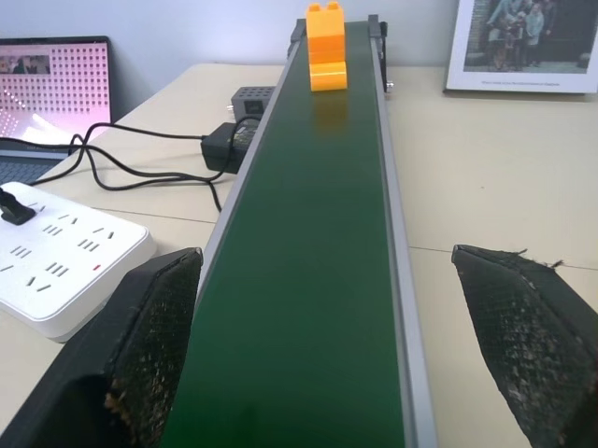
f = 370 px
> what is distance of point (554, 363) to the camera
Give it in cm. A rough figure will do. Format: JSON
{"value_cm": 6}
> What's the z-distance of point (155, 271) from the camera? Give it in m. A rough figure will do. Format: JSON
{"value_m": 0.08}
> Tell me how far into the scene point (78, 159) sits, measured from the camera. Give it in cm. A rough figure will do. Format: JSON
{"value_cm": 43}
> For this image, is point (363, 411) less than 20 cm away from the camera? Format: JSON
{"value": true}
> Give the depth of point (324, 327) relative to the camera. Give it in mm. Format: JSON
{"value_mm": 148}
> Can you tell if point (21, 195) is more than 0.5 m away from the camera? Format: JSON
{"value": false}
